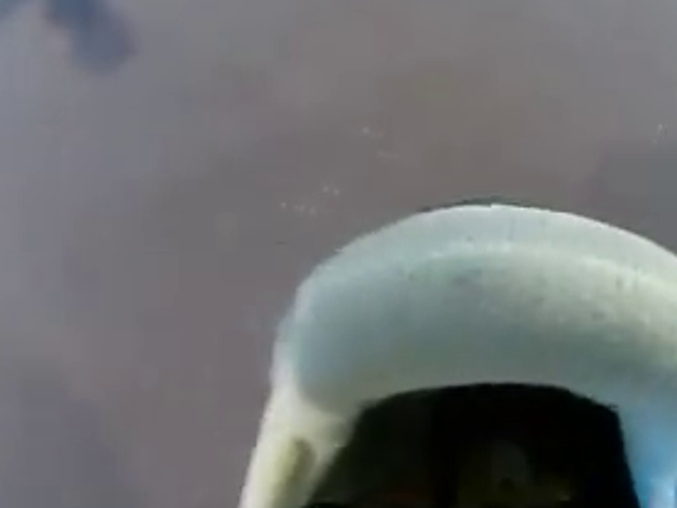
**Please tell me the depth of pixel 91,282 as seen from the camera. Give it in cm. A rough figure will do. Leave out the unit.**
17

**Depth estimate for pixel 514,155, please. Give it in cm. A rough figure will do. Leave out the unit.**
16

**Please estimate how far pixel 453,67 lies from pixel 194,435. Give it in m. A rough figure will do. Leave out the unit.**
0.15

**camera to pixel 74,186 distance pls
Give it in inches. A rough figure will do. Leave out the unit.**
7

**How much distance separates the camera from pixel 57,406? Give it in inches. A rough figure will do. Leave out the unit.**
6

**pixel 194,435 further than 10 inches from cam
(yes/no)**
No

